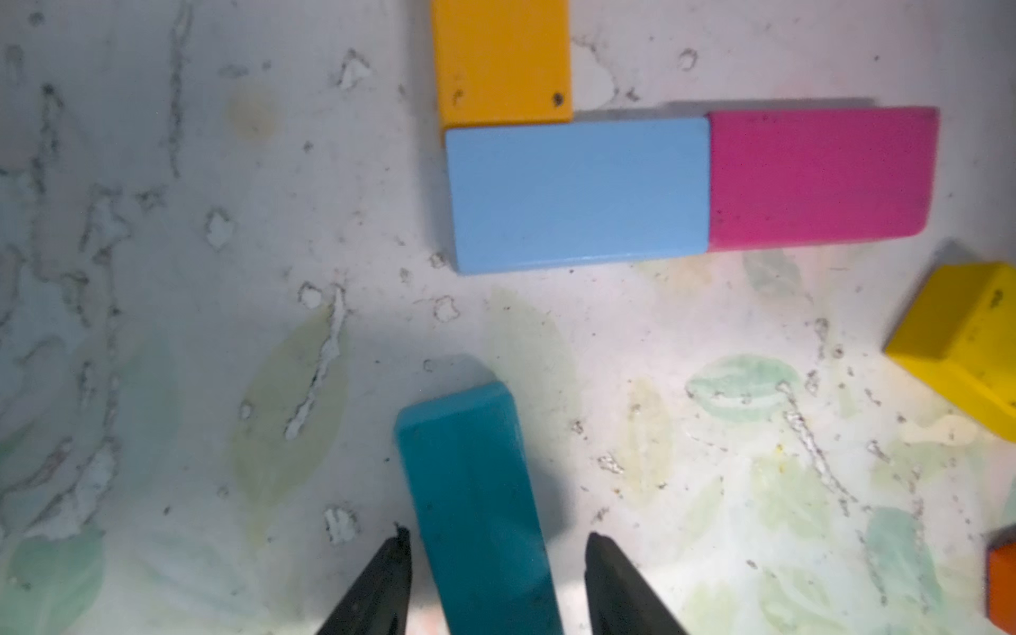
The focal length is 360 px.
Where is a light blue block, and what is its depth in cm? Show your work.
Pixel: (598, 190)
Edges: (451, 201), (709, 189)
Size in pixels = √((709 − 451)² + (201 − 189)²) = 258 px
Real size ≈ 5.7 cm
Distance = focal length × real size ÷ size in pixels = 360 × 5.7 ÷ 258 = 8.0 cm
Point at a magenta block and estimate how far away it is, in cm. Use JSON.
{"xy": [820, 177], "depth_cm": 8.3}
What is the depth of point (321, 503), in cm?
9.6
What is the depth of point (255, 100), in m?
0.081
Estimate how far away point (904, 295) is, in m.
0.105
